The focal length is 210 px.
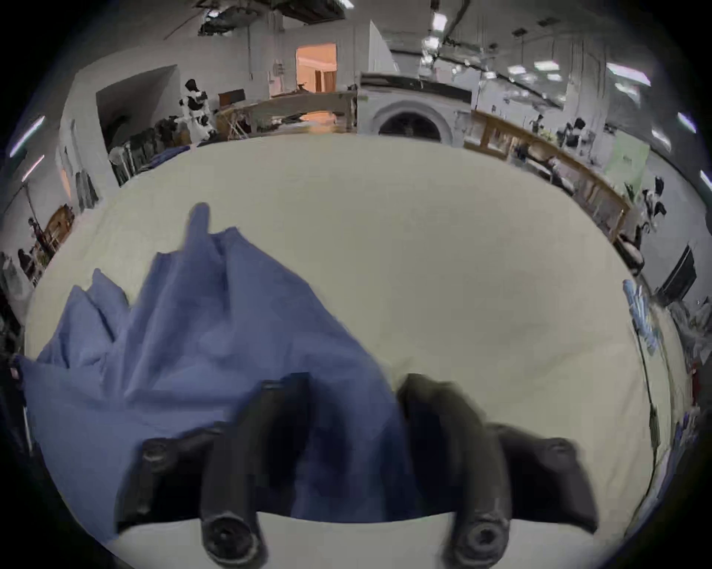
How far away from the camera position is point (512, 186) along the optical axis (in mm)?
381

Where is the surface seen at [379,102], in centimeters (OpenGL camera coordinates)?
(12.1, 92.9, -80.7)

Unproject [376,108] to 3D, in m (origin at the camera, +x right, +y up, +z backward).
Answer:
(0.106, 0.912, -0.837)

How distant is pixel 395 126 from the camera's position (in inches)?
36.01

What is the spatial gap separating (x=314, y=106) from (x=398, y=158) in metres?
1.025

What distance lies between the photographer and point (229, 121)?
2855 mm

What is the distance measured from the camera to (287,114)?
40.19 inches

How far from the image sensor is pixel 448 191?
305 mm

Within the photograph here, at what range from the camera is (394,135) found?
0.962m

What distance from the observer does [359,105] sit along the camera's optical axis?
837mm

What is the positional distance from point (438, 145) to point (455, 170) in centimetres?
27.7

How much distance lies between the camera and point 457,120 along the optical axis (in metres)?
0.781

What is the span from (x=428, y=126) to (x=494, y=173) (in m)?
0.708

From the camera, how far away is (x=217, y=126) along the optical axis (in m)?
2.786

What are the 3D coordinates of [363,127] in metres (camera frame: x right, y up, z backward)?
(0.039, 0.855, -0.940)
